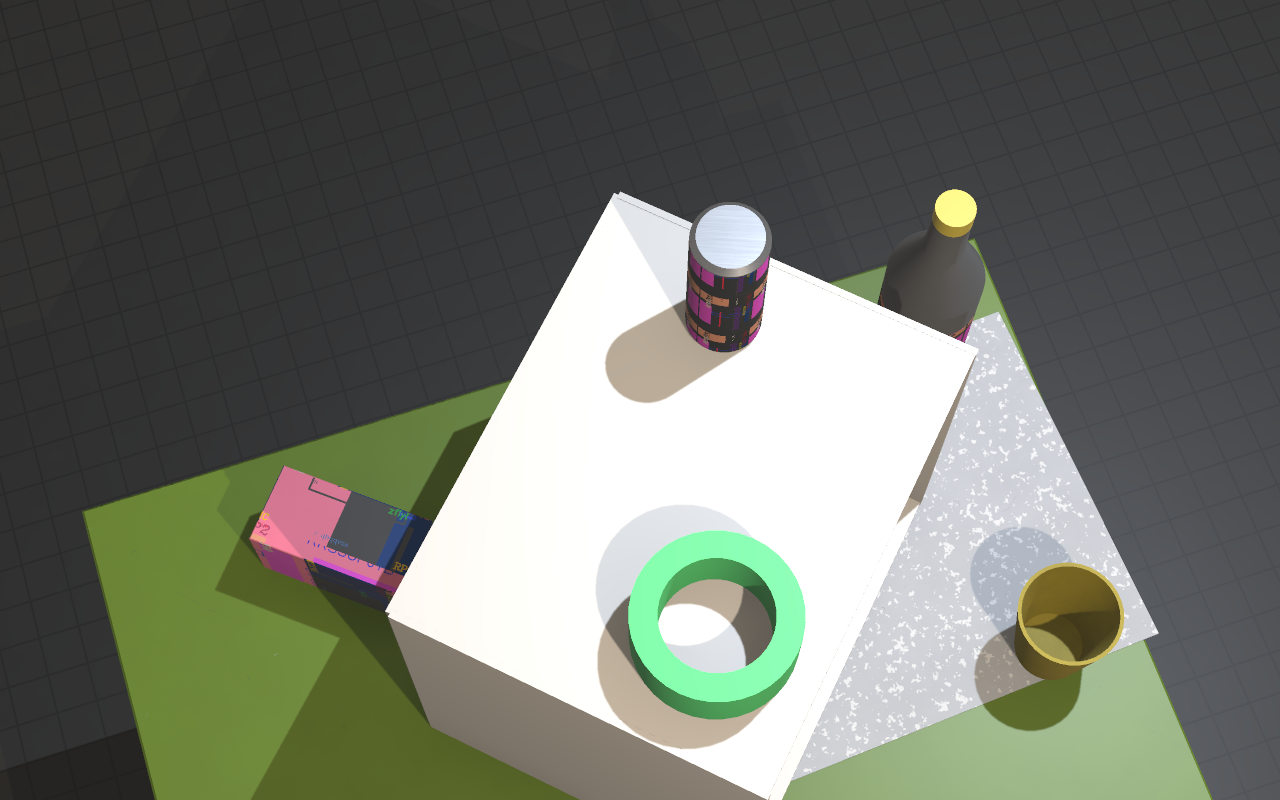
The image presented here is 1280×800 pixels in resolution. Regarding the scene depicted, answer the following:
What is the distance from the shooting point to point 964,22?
106.20 inches

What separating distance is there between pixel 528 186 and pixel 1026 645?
109.5 centimetres

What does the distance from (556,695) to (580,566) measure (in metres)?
0.09

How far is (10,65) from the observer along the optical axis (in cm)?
267.6

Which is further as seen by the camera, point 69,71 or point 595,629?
point 69,71

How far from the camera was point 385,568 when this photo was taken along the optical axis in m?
1.73

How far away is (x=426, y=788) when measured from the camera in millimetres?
1750

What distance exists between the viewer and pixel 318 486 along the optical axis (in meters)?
1.76

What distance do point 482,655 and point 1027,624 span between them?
536 millimetres

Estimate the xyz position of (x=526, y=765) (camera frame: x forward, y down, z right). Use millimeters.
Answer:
(1721, 283, -88)

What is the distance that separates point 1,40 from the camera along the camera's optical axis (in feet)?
8.82

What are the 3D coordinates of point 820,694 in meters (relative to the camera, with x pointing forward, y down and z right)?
(1.771, 0.235, 0.144)

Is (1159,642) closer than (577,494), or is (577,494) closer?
(577,494)

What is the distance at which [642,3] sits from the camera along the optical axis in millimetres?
2707

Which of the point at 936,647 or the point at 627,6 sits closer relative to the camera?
the point at 936,647

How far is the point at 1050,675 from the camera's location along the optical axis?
1.76m

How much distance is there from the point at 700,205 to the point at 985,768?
1.02 m
